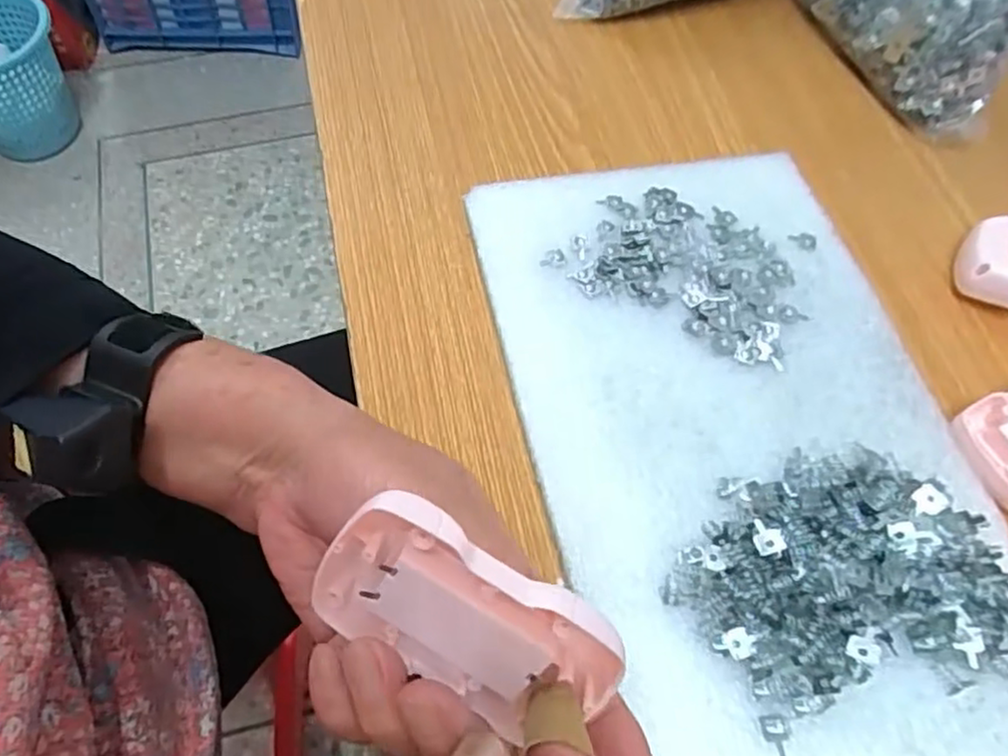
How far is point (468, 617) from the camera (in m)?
0.198
